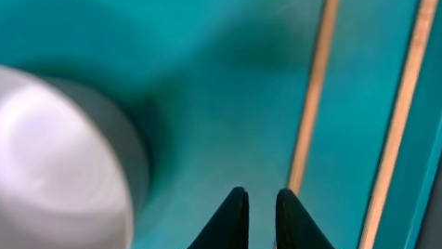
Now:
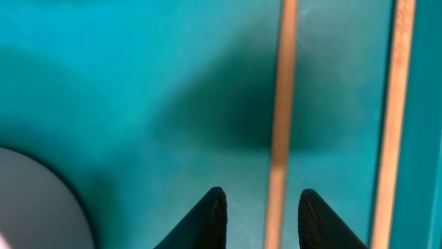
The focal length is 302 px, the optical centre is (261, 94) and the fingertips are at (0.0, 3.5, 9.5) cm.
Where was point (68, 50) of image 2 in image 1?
[131, 1]
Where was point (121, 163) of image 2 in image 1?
[169, 81]
